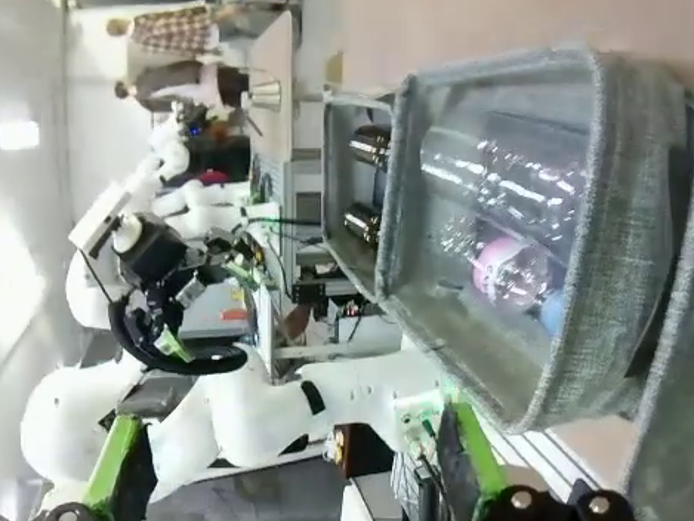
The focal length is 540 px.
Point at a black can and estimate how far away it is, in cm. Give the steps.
Pixel: (369, 142)
Edge pixels: (365, 162), (375, 126)
Apparent span = sqrt((375 - 365)**2 + (162 - 126)**2) = 37 px
True span ~ 4.8 cm
Depth = focal length * true span / apparent span = 540 * 4.8 / 37 = 70.1 cm
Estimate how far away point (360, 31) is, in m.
0.802
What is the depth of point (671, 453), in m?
0.220
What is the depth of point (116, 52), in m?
4.870
